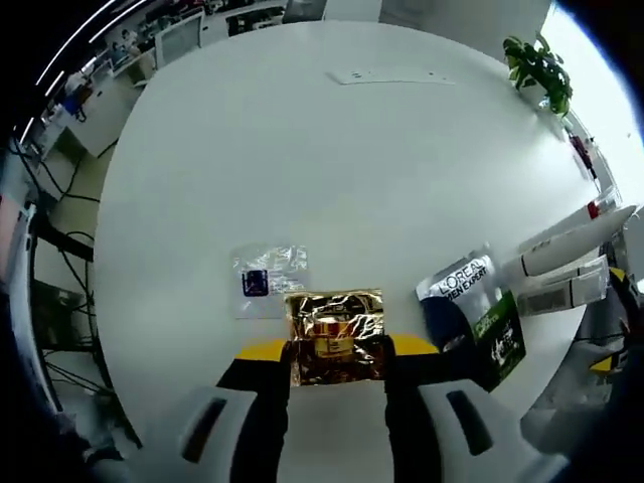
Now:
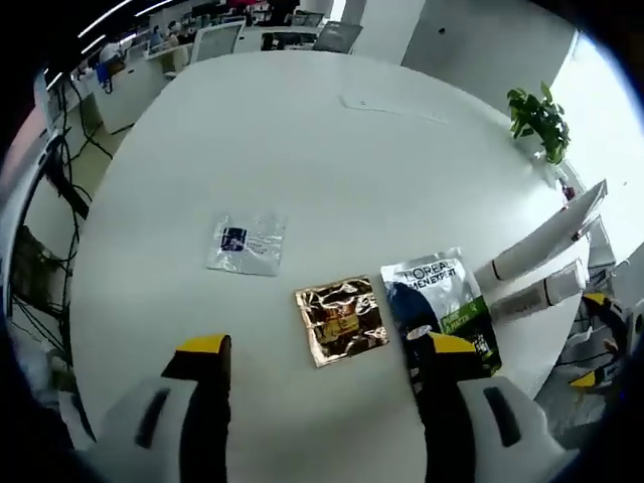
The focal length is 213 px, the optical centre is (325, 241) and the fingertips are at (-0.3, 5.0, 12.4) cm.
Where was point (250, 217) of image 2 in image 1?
[265, 252]
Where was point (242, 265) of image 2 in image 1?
[270, 308]
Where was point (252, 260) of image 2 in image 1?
[279, 302]
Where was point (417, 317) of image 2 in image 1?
[450, 329]
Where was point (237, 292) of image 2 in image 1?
[273, 336]
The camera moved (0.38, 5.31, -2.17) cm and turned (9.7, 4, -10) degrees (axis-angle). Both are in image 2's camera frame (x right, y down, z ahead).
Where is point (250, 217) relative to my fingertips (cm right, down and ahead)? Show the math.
Same point in image 1: (265, 252)
Lens distortion: small
With the camera's turn undone = (265, 252) rotated by (-9.7, -4, 10) degrees = (243, 277)
Shift in y = 277 - 217 = 60 px
Pixels from centre = 277 - 241 = 36 px
Depth = (focal length * move down - pixels from centre * move ahead) / shift = (213 * 5.31 - 36 * (-2.17)) / 60 = (1131.03 - (-78.12)) / 60 = 1209.15 / 60 = 20.2 cm
Right of the camera ~ -7.5 cm
Down from the camera ~ -2.4 cm
From the fingertips = (right, down, depth) - fingertips = (-7.5, -2.4, 20.2) - (-0.3, 5.0, 12.4) = (-7.2, -7.4, 7.8) cm
Between the fingers? no
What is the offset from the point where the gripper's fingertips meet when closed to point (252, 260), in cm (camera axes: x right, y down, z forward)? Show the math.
Same point in image 1: (279, 302)
Lens distortion: small
With the camera's turn undone = (279, 302) rotated by (-9.7, -4, 10) degrees = (246, 334)
Shift in y = 334 - 260 = 74 px
Pixels from centre = 334 - 241 = 93 px
Depth = (focal length * move down - pixels from centre * move ahead) / shift = (213 * 5.31 - 93 * (-2.17)) / 74 = (1131.03 - (-201.81)) / 74 = 1332.84 / 74 = 18.0 cm
Right of the camera ~ -6.5 cm
Down from the camera ~ 1.6 cm
From the fingertips = (right, down, depth) - fingertips = (-6.5, 1.6, 18.0) - (-0.3, 5.0, 12.4) = (-6.2, -3.4, 5.6) cm
Between the fingers? no
